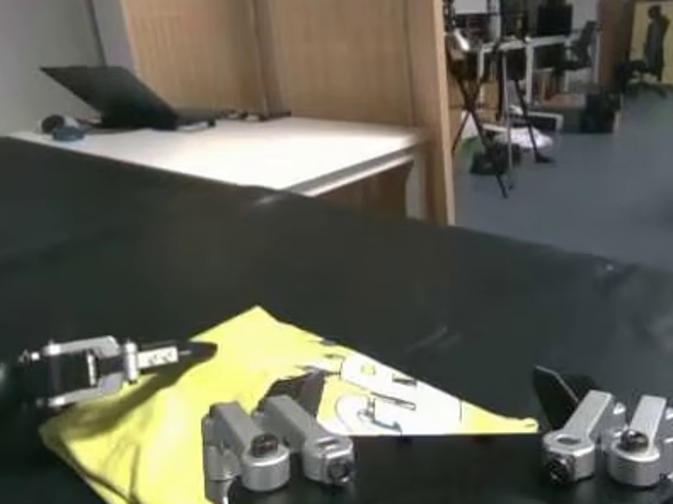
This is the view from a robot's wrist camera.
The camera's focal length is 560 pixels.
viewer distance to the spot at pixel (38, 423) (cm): 44.3
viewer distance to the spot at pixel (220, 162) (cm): 124.2
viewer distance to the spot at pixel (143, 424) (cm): 37.2
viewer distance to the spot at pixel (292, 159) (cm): 121.7
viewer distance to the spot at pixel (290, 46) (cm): 183.9
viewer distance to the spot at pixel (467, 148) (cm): 444.5
